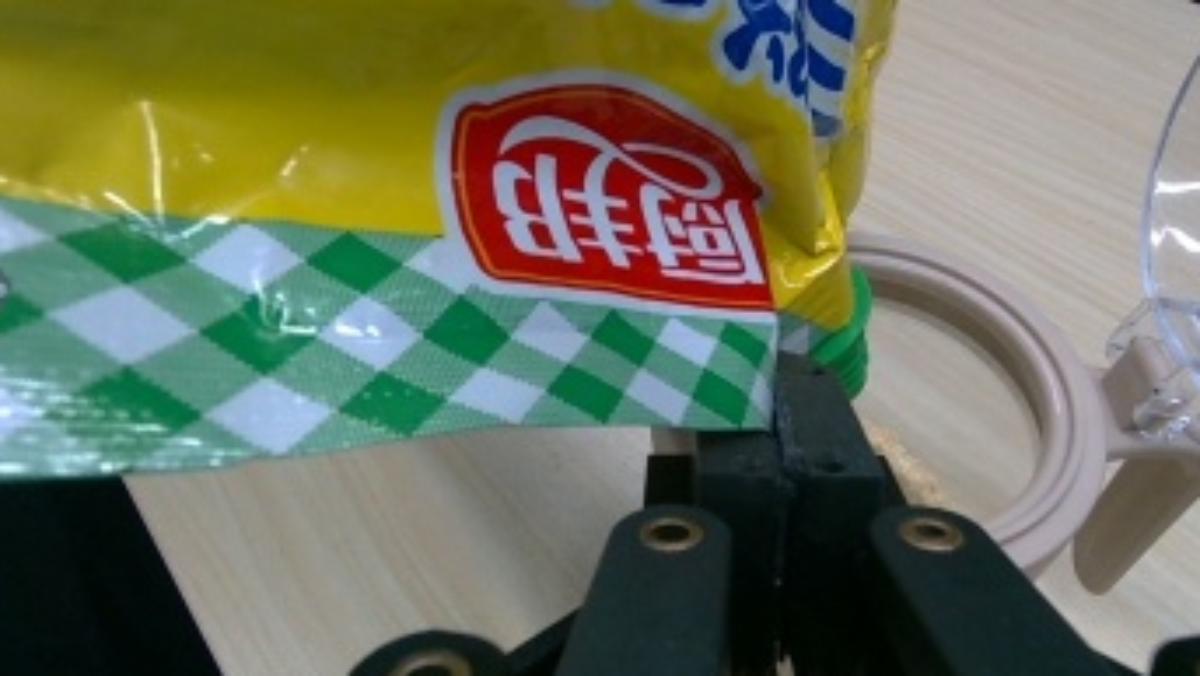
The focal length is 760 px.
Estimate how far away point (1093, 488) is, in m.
0.120
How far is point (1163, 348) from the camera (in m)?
0.127
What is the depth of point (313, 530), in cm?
21.0
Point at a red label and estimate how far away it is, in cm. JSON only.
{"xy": [648, 176], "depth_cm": 10.7}
